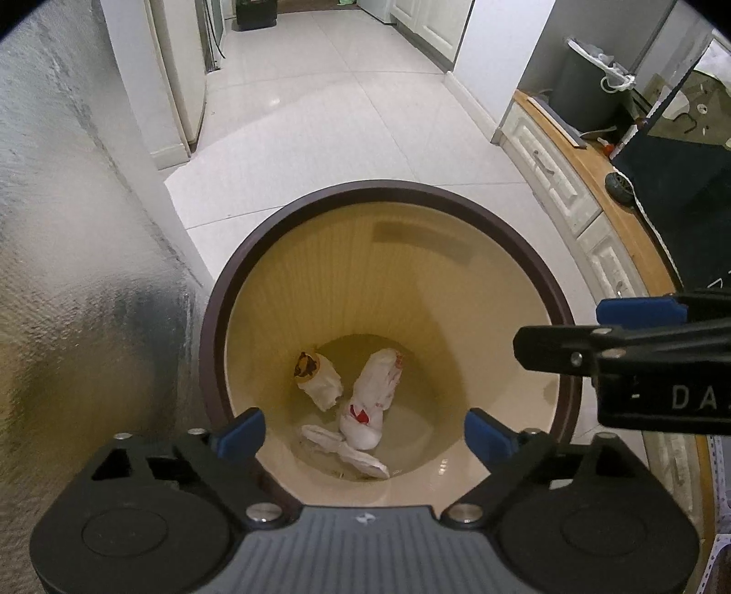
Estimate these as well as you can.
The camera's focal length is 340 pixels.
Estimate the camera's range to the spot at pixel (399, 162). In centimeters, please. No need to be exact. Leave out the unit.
97
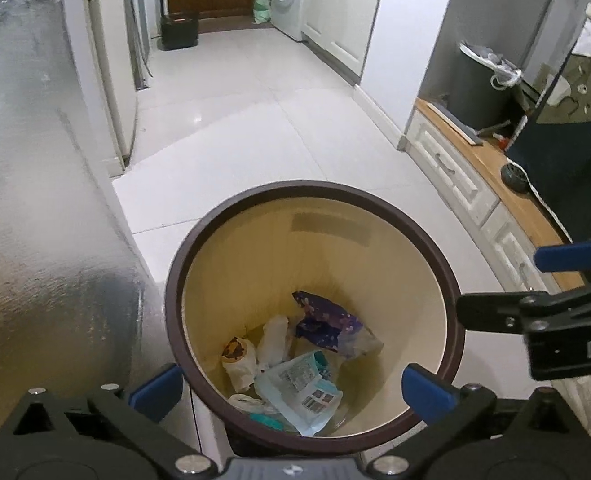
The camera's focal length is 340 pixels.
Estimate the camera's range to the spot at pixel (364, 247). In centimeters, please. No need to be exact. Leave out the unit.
37
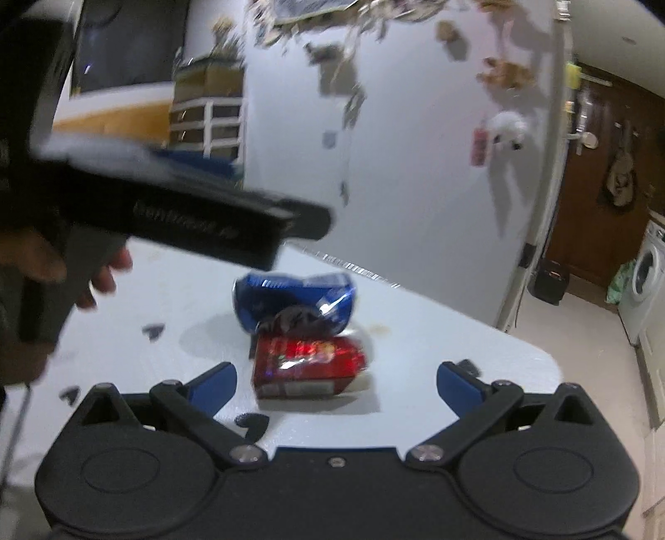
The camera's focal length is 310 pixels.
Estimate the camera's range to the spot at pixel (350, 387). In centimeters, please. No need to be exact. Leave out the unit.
24
